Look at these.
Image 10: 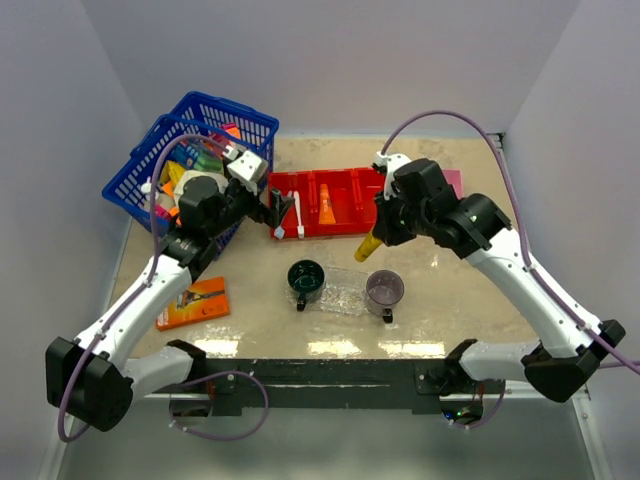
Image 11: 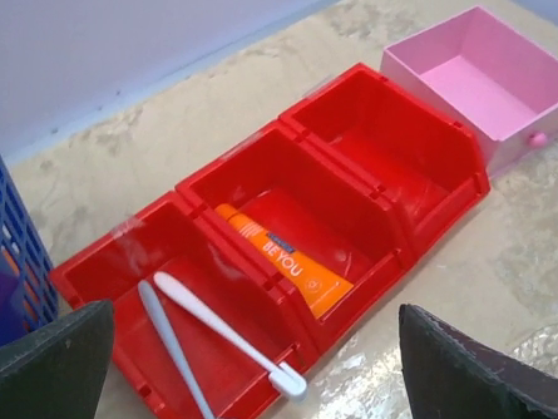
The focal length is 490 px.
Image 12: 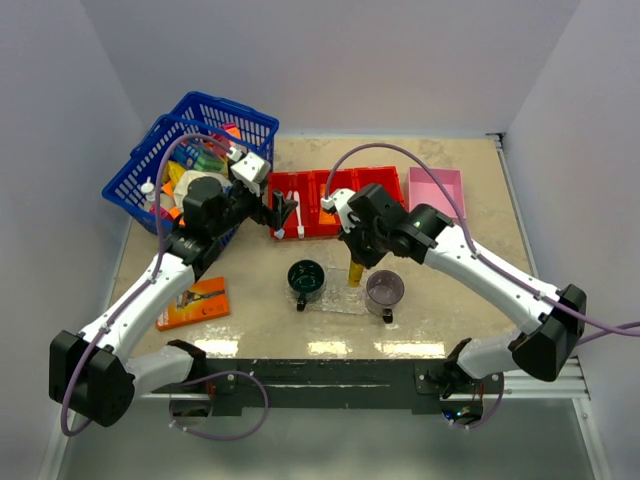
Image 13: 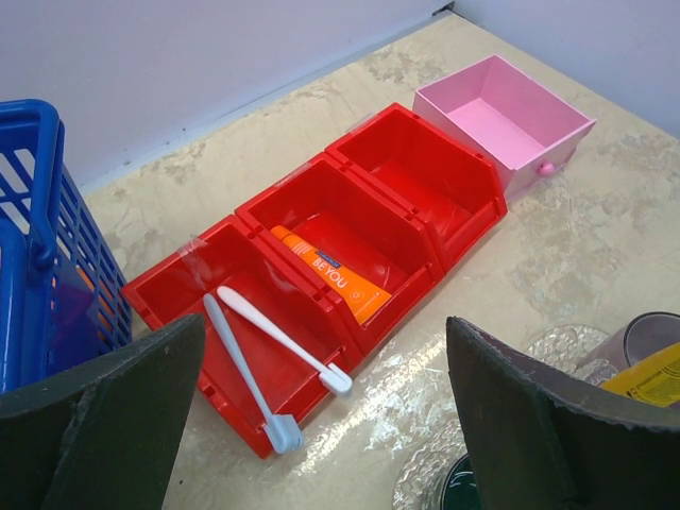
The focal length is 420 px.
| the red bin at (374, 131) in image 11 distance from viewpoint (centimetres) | 53.9 |
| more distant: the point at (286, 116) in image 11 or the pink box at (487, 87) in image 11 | pink box at (487, 87) in image 11 |
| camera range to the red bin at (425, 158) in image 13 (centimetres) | 49.9 |
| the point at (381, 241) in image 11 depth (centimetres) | 42.9 |
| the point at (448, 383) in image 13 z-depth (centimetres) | 39.6 |
